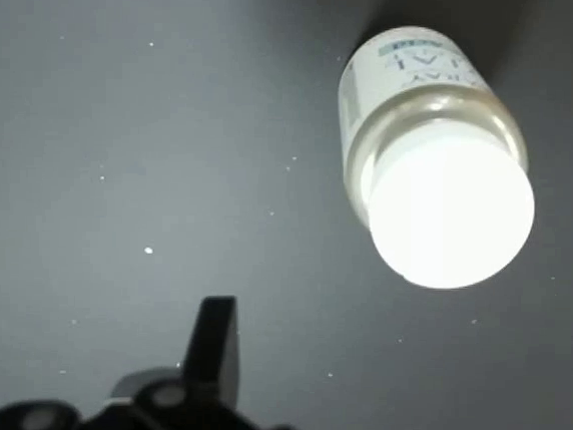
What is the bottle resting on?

The bottle is on a dark grey, speckled surface.

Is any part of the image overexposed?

Yes, the white cap is washed out.

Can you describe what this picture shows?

A bottle with a white cap and a pale label lies on a dark grey surface dotted with small white specks, with part of a black gripper at the lower left.

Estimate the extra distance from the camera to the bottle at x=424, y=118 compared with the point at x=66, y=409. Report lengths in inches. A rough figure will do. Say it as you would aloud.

three inches

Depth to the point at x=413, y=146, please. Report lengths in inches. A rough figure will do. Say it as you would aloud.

seven inches

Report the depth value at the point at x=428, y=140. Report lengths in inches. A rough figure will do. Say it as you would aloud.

seven inches

